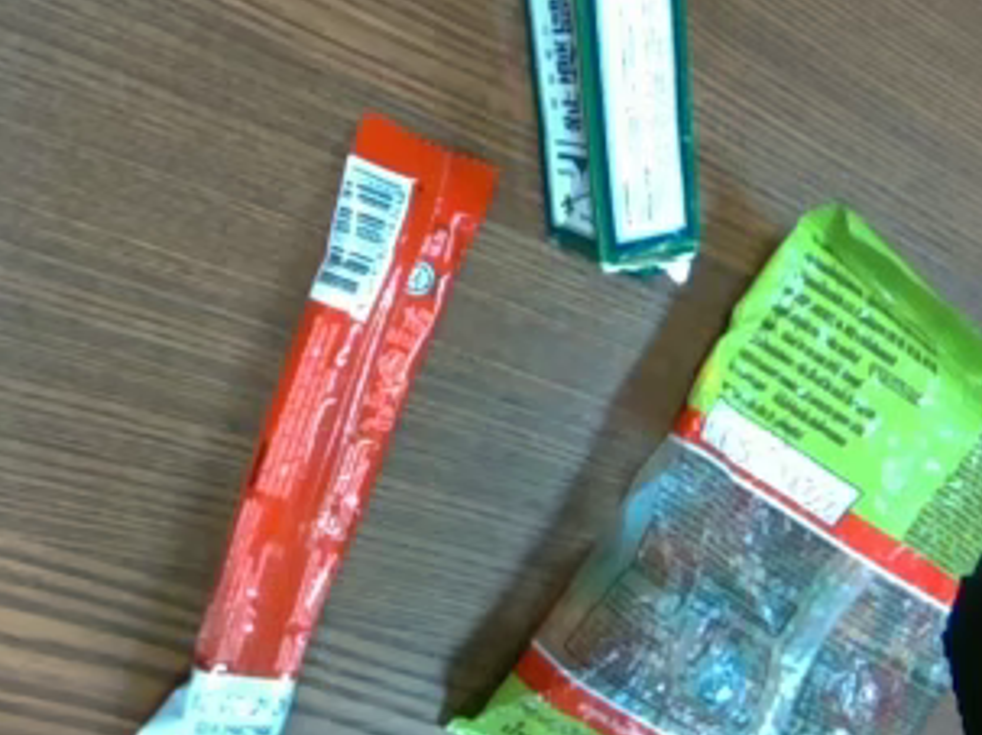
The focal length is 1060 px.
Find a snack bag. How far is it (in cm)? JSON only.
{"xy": [727, 684], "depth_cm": 27.1}
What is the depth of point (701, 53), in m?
0.265
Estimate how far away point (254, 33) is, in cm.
22.3
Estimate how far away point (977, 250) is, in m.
0.311
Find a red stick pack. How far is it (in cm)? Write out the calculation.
Position in the image: (416, 189)
Edge pixels: (261, 441), (370, 481)
Size in the image = √((370 - 261)² + (481 - 441)²) = 116 px
True size ≈ 2.7 cm
Distance from the camera = focal length × true size / size in the image = 1060 × 2.7 / 116 = 24.7 cm
